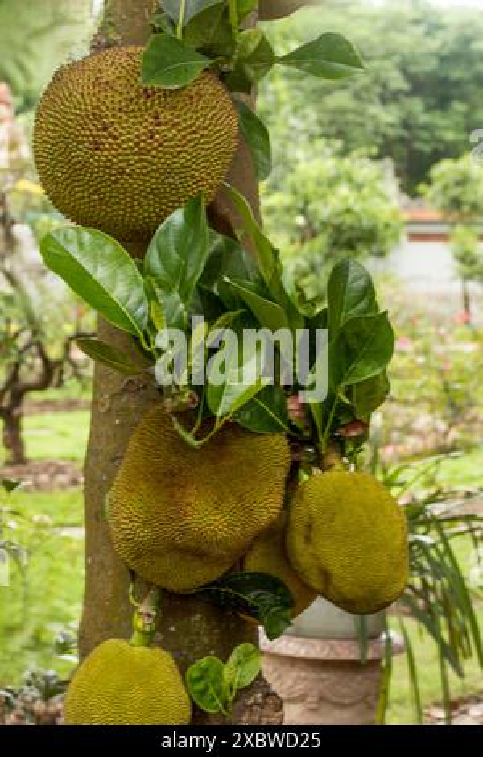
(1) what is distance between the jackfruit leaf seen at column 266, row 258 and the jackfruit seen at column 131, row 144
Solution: About 0.25 m
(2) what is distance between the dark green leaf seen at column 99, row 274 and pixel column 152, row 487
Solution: About 0.28 m
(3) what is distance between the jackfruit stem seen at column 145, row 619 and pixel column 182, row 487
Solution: About 0.19 m
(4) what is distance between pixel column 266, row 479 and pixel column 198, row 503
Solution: About 0.11 m
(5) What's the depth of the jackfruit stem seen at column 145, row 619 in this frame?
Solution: About 2.32 m
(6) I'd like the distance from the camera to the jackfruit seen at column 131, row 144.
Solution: About 2.28 m
